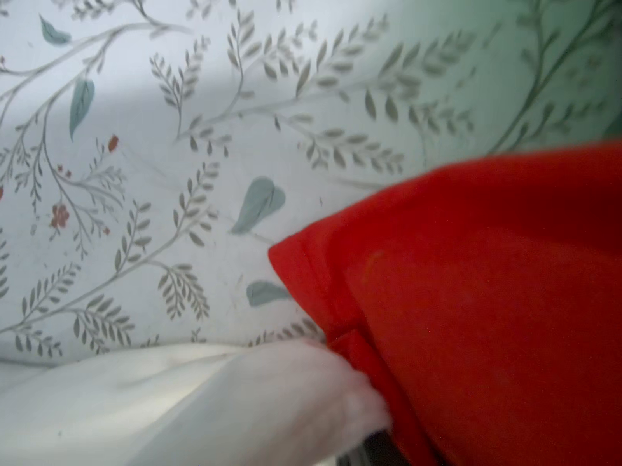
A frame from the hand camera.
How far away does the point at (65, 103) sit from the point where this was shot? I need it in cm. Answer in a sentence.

From the viewpoint of this photo, the point at (65, 103) is 13.6 centimetres away.

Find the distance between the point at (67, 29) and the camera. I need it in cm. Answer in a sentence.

From the lens, the point at (67, 29) is about 13.6 centimetres away.

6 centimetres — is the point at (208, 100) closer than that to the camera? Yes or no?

No

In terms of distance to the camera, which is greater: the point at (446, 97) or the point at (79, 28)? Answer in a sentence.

Of the point at (446, 97) and the point at (79, 28), the one with the larger depth is the point at (79, 28).

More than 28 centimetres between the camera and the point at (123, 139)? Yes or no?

No

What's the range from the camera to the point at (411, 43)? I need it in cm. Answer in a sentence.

The distance between the lens and the point at (411, 43) is 11.5 centimetres.

